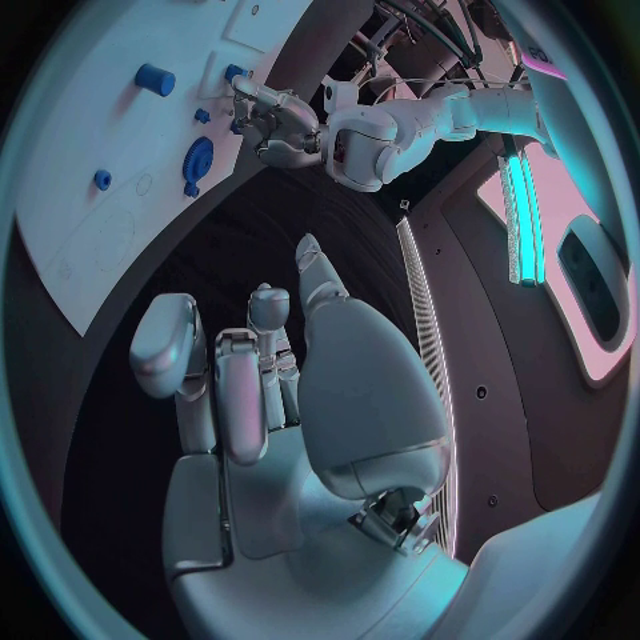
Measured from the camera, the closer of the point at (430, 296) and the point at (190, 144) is the point at (190, 144).
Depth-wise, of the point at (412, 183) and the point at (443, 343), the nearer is the point at (443, 343).
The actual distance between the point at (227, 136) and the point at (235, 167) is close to 13 centimeters.
